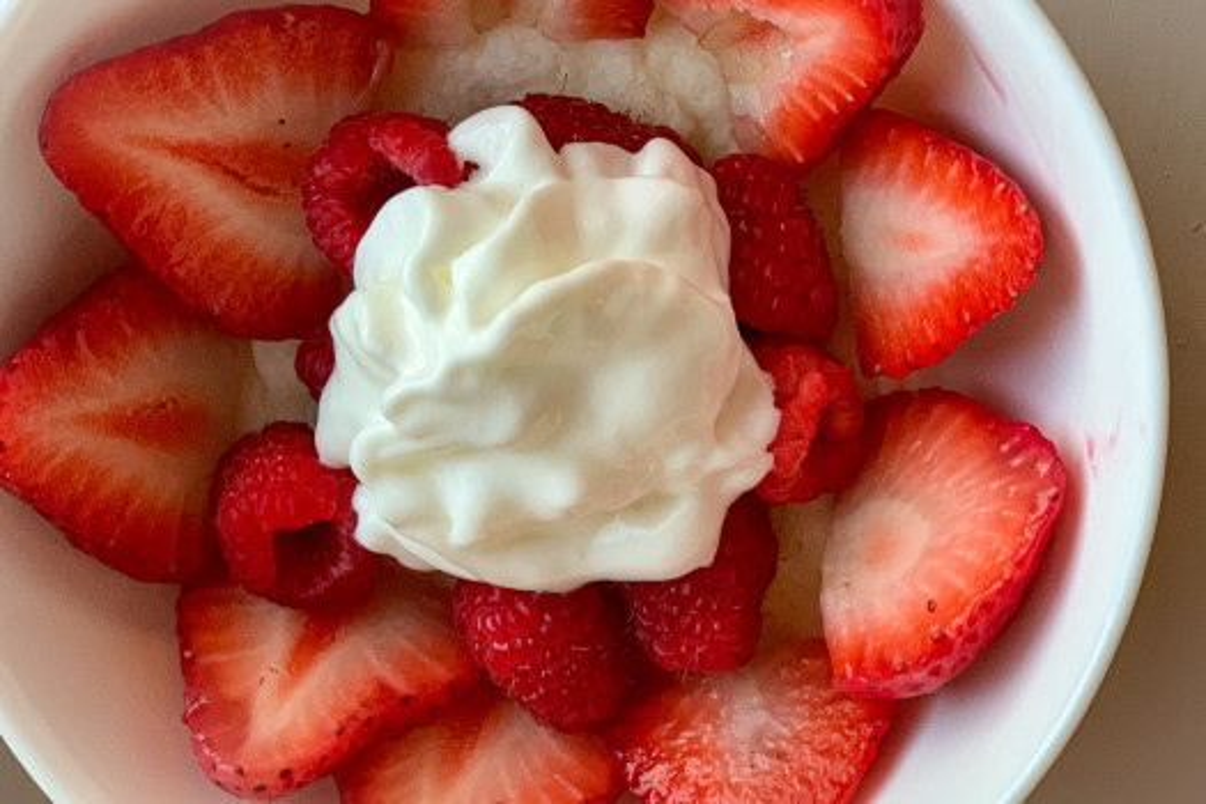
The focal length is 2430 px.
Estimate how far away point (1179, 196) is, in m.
0.312
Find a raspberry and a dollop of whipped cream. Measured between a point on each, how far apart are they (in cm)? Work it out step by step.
Raspberry: at (290, 522), depth ≈ 29.5 cm
Dollop of whipped cream: at (547, 368), depth ≈ 27.7 cm
Difference in the image plane ≈ 3.7 cm
Depth difference = 29.5 - 27.7 = 1.8 cm
Straight-line distance = √(difference in the image plane² + depth difference²) = √(3.7² + 1.8²) = 4.1 cm
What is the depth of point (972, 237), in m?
0.283
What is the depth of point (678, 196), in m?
0.280
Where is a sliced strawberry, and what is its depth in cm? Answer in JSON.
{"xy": [933, 540], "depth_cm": 28.7}
